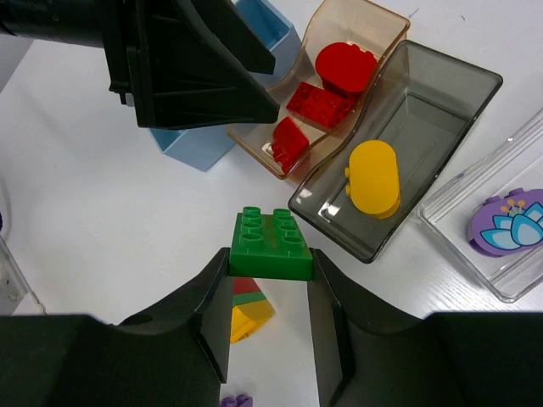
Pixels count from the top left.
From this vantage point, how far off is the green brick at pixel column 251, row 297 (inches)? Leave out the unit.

11.9

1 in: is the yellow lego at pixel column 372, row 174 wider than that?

Yes.

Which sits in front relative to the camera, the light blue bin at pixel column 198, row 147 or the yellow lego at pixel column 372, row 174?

yellow lego

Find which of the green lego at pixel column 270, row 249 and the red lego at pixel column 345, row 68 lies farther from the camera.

red lego

